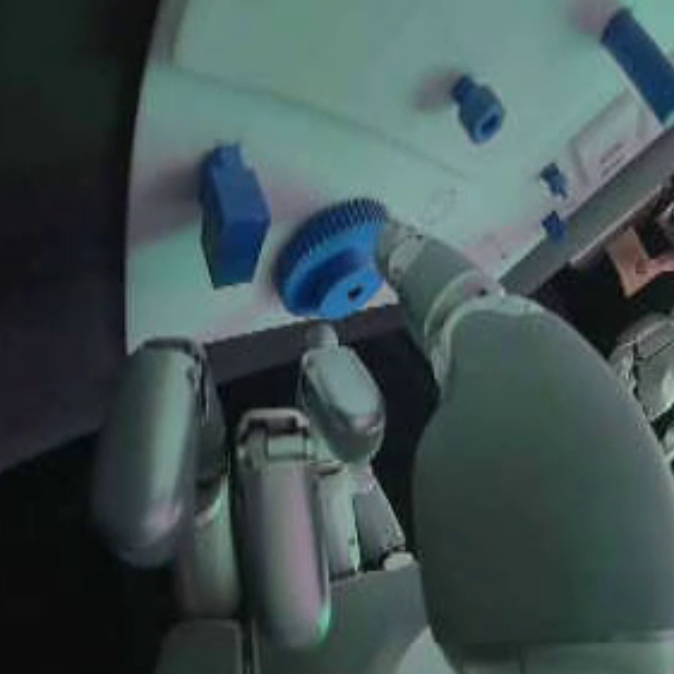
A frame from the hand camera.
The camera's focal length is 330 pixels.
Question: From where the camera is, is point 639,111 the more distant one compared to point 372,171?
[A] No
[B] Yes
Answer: B

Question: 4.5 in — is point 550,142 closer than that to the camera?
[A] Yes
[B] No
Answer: B

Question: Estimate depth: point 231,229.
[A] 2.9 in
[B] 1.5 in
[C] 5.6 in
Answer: A

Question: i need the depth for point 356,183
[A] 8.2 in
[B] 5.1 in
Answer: B

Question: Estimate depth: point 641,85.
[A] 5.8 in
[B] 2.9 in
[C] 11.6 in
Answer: B

